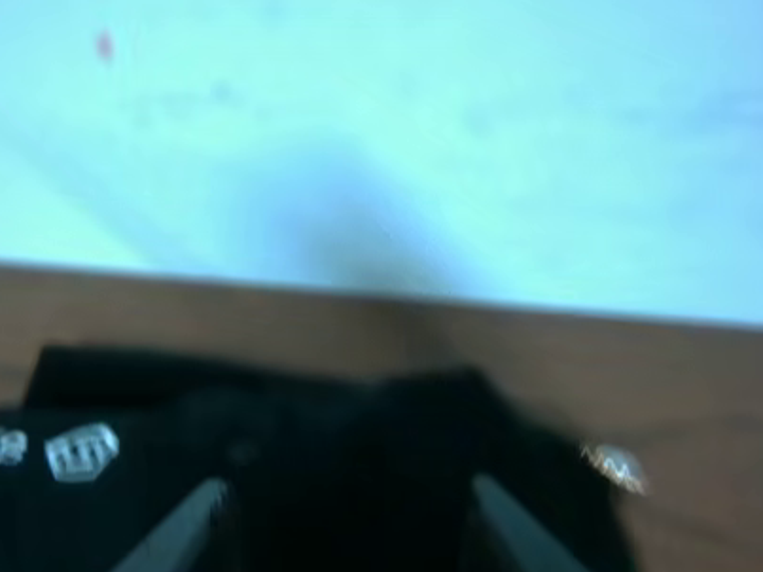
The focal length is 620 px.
Along the line the hand is pointing, how far ahead of the fingertips does the white logo at (80,451) lie?
a) 230 millimetres
b) 109 millimetres
b
how much distance between gripper fingers and the garment at (345,459)
a) 157 millimetres
b) 251 millimetres
c) 402 millimetres
a
Where does the white logo at (80,451) sit, left or right, with respect to the gripper?
a) left
b) right
a
